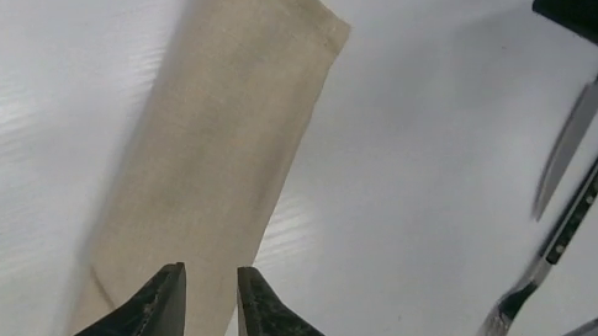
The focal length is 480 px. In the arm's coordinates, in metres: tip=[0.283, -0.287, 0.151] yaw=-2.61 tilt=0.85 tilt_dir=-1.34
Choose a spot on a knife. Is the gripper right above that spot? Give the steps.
Knife: pixel (593, 92)
Spot straight below the gripper: (145, 233)
Gap right in the image ≈ 0.346 m
Gap up in the image ≈ 0.095 m
Image right, in the arm's axes = (cos(yaw), sin(yaw)) = (cos(-2.61), sin(-2.61)) = (-0.862, -0.507)
Image up, in the arm's axes = (-sin(yaw), cos(yaw)) = (0.507, -0.862)
Move = gap right * image right + gap up * image up = 0.346 * (-0.862, -0.507) + 0.095 * (0.507, -0.862) = (-0.250, -0.257) m
Target = tip + move = (0.283, -0.287) + (-0.250, -0.257) = (0.033, -0.544) m
Length of the move = sqrt((-0.250)^2 + (-0.257)^2) = 0.359 m
Lined up (within 0.02 m)? 0.359 >= 0.02, so no
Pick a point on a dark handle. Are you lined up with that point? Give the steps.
Dark handle: pixel (586, 196)
Spot straight below the gripper: (145, 233)
Gap right in the image ≈ 0.343 m
Gap up in the image ≈ 0.015 m
Image right, in the arm's axes = (cos(yaw), sin(yaw)) = (cos(-2.61), sin(-2.61)) = (-0.862, -0.507)
Image up, in the arm's axes = (-sin(yaw), cos(yaw)) = (0.507, -0.862)
Move = gap right * image right + gap up * image up = 0.343 * (-0.862, -0.507) + 0.015 * (0.507, -0.862) = (-0.288, -0.187) m
Target = tip + move = (0.283, -0.287) + (-0.288, -0.187) = (-0.005, -0.474) m
Length of the move = sqrt((-0.288)^2 + (-0.187)^2) = 0.343 m
Lined up (within 0.02 m)? 0.343 >= 0.02, so no
